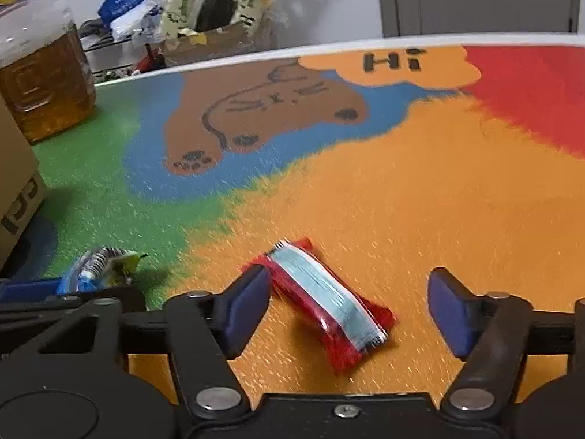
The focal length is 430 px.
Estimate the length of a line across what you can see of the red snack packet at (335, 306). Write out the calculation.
Actual size ≈ 5.4 cm
Opposite edges: (284, 241), (370, 350)
Size in the image = √((370 − 284)² + (350 − 241)²) = 139 px
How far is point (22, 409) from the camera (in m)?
0.042
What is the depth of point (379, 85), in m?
0.329
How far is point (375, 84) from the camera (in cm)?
32.9
